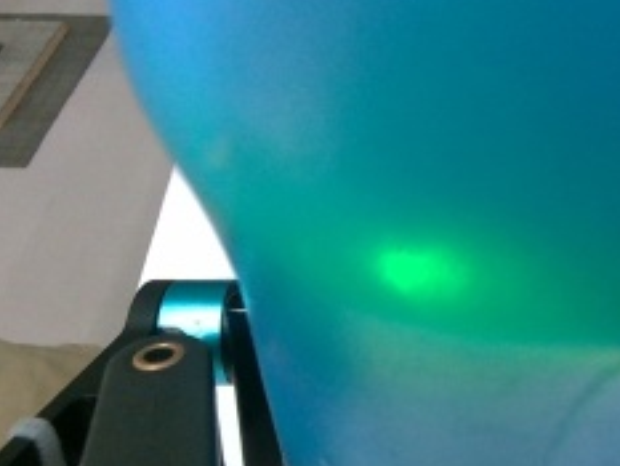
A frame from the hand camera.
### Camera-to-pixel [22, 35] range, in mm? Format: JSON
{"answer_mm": 1643}

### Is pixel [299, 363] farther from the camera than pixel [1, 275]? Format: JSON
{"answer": false}

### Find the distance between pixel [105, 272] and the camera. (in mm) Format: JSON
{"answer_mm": 1141}

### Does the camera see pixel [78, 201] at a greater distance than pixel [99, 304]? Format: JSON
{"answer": true}

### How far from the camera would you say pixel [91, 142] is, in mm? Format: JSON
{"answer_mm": 1373}

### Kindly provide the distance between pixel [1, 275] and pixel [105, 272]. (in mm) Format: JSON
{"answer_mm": 192}

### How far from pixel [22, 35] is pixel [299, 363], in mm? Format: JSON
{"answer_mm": 1834}

